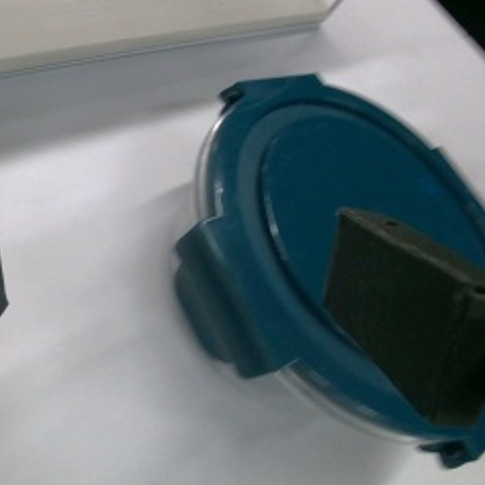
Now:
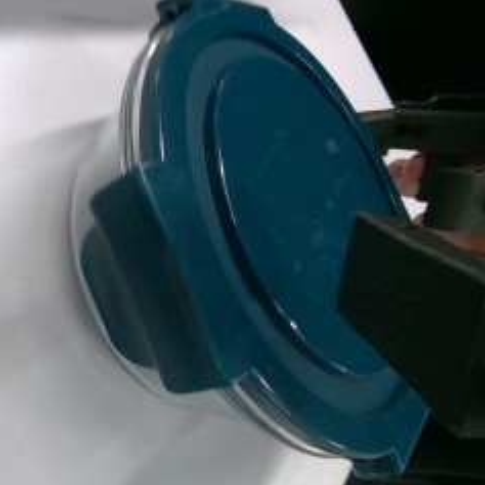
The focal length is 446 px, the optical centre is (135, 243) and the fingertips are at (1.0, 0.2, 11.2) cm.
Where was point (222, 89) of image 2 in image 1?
[272, 150]
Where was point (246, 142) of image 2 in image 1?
[297, 191]
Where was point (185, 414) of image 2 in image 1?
[287, 415]
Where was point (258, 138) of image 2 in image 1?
[310, 186]
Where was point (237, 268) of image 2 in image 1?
[293, 287]
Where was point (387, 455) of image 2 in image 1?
[461, 442]
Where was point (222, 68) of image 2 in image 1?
[272, 134]
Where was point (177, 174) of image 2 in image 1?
[231, 223]
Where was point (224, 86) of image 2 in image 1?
[274, 147]
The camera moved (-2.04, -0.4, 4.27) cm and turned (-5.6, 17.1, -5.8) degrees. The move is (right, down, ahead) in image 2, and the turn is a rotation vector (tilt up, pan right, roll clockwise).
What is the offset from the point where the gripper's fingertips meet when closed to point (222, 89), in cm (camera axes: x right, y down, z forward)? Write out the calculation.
Match in image 1: (272, 150)
Lens distortion: small
With the camera's turn undone = (272, 150) rotated by (5.6, -17.1, 5.8) degrees = (147, 116)
Parallax in x = 147 - 222 = -75 px
Pixels from centre = 147 - 135 = 12 px
Depth = (focal length * move right - pixels from centre * move ahead) / parallax = (446 * (-2.04) - 12 * 4.27) / (-75) = (-909.84 - 51.24) / (-75) = -961.08 / (-75) = 12.8 cm
Right of the camera = (x - centre x) * depth / focal length = (222 - 135) * 12.8 / 446 = 2.5 cm
Down from the camera = (y - centre y) * depth / focal length = (89 - 243) * 12.8 / 446 = -4.4 cm
From the fingertips = (right, down, depth) - fingertips = (2.5, -4.4, 12.8) - (1.0, 0.2, 11.2) = (1.5, -4.6, 1.6) cm
If I closed now, would that point be between the fingertips? no
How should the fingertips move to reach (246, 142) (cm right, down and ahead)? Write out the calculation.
Match in image 1: (297, 191)
Lens distortion: small
With the camera's turn undone = (297, 191) rotated by (5.6, -17.1, 5.8) degrees = (165, 160)
Parallax in x = 165 - 246 = -81 px
Pixels from centre = 165 - 135 = 30 px
Depth = (focal length * move right - pixels from centre * move ahead) / parallax = (446 * (-2.04) - 30 * 4.27) / (-81) = (-909.84 - 128.1) / (-81) = -1037.94 / (-81) = 12.8 cm
Right of the camera = (x - centre x) * depth / focal length = (246 - 135) * 12.8 / 446 = 3.2 cm
Down from the camera = (y - centre y) * depth / focal length = (142 - 243) * 12.8 / 446 = -2.9 cm
From the fingertips = (right, down, depth) - fingertips = (3.2, -2.9, 12.8) - (1.0, 0.2, 11.2) = (2.2, -3.1, 1.6) cm
If I closed now, would that point be between the fingertips? no
